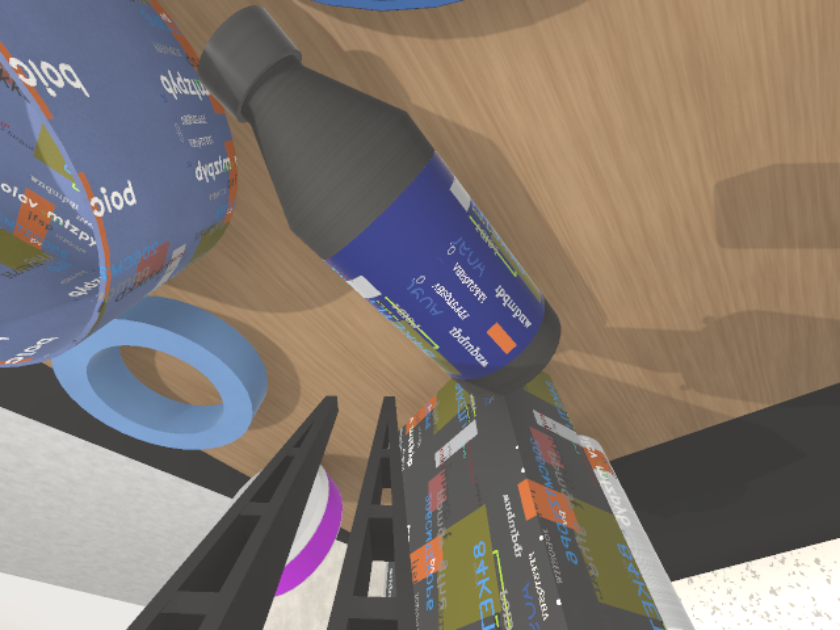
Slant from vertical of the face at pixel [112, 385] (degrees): 0
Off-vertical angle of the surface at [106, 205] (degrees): 0
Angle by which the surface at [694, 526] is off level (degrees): 0
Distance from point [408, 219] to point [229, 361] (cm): 14.5
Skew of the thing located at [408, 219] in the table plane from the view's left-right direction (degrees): 49
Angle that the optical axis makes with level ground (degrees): 57
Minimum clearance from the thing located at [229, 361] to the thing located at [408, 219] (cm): 9.7
